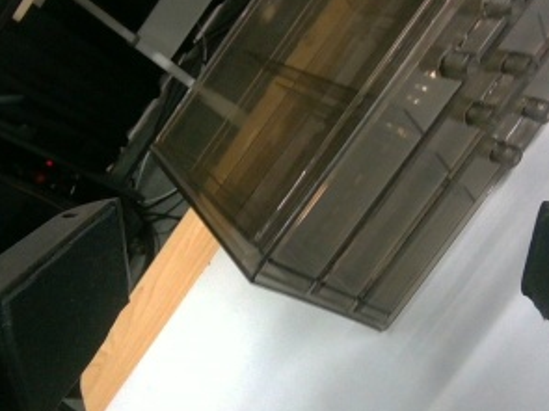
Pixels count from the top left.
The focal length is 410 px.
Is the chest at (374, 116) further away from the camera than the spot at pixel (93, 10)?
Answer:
Nope.
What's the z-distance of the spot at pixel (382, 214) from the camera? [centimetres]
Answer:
17 centimetres.
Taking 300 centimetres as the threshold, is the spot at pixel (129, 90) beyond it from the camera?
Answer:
Nope.
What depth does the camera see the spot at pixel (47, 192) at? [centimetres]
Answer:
124 centimetres.
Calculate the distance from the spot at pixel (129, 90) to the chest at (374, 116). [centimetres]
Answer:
197 centimetres.
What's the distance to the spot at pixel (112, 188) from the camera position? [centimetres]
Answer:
149 centimetres.
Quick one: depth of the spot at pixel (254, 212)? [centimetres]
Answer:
16 centimetres.
